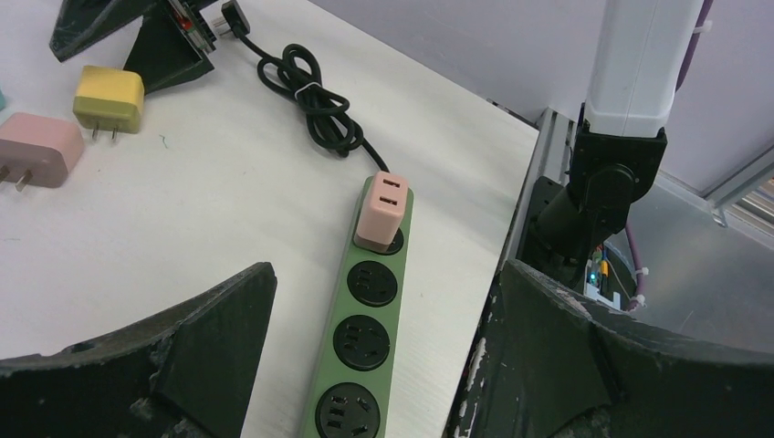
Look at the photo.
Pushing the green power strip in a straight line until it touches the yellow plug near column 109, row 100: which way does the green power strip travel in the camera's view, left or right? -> left
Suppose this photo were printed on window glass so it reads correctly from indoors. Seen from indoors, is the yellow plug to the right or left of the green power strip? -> left
